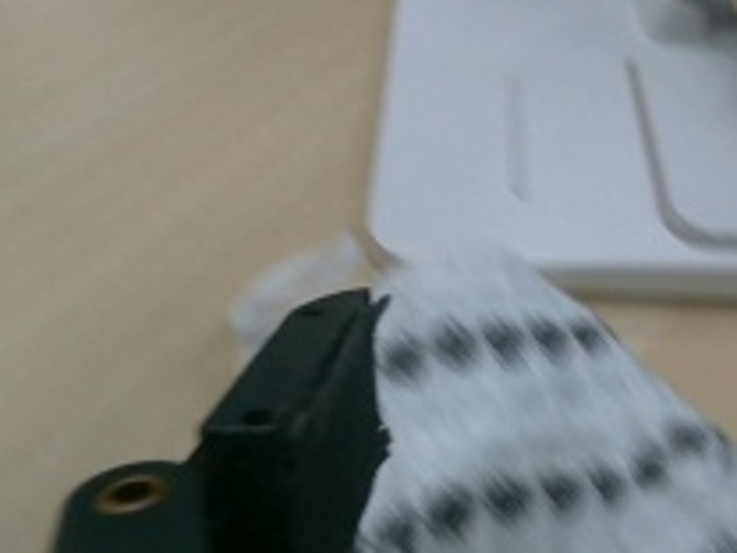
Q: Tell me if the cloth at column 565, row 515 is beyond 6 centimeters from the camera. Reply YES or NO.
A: YES
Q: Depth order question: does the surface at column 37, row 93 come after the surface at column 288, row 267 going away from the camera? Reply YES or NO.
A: YES
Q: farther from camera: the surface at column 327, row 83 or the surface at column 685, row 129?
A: The surface at column 327, row 83 is farther.
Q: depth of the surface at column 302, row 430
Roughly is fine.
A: The surface at column 302, row 430 sits about 7 centimeters away.
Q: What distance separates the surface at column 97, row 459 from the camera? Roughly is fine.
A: The surface at column 97, row 459 sits about 17 centimeters away.
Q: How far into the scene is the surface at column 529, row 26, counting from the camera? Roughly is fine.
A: About 25 centimeters.
